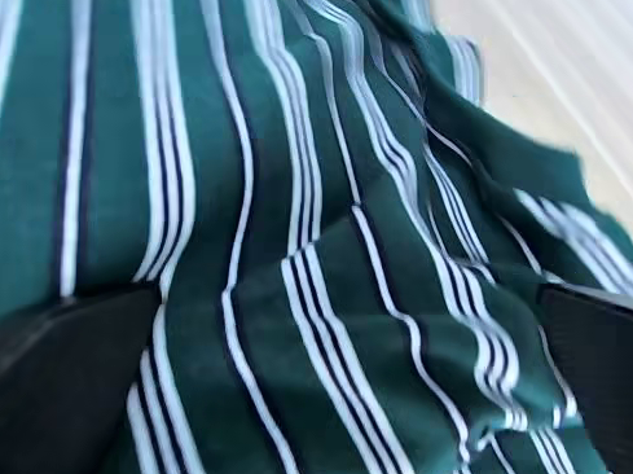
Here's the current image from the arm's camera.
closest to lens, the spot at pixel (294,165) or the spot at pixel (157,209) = the spot at pixel (157,209)
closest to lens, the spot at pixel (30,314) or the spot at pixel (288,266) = the spot at pixel (30,314)
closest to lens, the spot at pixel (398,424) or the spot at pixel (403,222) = the spot at pixel (398,424)
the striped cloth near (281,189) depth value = 11 cm
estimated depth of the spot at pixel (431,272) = 11 cm
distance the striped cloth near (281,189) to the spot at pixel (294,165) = 1 cm
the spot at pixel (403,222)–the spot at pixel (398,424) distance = 6 cm
